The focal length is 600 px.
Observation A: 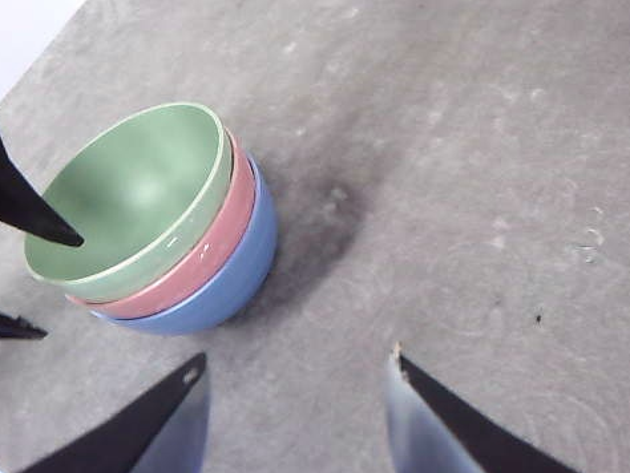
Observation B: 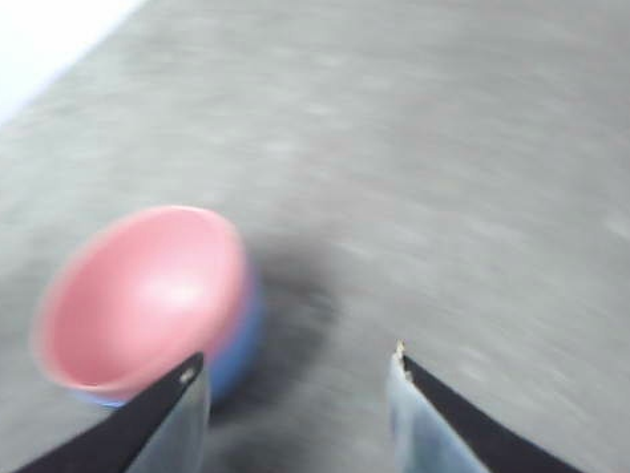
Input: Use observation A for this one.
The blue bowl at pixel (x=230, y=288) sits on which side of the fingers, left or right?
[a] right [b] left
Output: [b]
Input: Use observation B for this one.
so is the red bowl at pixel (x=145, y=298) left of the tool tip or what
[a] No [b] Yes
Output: [b]
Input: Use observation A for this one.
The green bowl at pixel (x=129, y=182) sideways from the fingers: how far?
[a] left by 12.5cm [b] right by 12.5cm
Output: [a]
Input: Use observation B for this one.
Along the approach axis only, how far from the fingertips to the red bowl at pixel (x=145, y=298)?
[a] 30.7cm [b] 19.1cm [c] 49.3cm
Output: [a]
